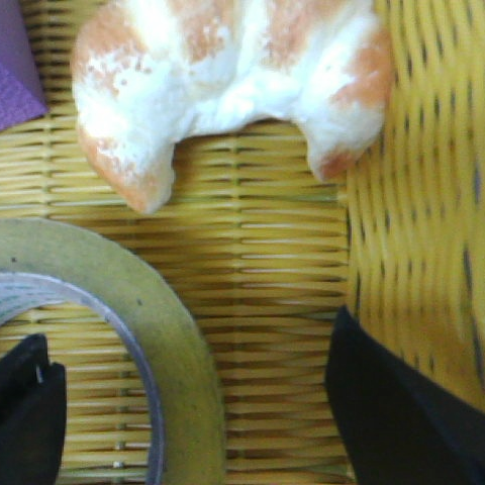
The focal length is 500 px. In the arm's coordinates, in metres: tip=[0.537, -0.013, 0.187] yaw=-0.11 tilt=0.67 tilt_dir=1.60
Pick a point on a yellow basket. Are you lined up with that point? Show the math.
Yellow basket: at (262, 248)
Where the gripper would land, going straight down: (197, 368)
Offset right in the image ≈ 0.020 m
Offset up in the image ≈ 0.041 m
Image right, in the arm's axes = (cos(yaw), sin(yaw)) = (cos(-0.11), sin(-0.11)) = (0.994, -0.110)
Image up, in the arm's axes = (-sin(yaw), cos(yaw)) = (0.110, 0.994)
Move = offset right · image right + offset up · image up = 0.020 · (0.994, -0.110) + 0.041 · (0.110, 0.994) = (0.024, 0.039) m
Target = tip + move = (0.537, -0.013) + (0.024, 0.039) = (0.561, 0.026) m
Length of the move = √(0.024² + 0.039²) = 0.046 m
Lined up (within 0.02 m)? 0.046 ≥ 0.02, so no
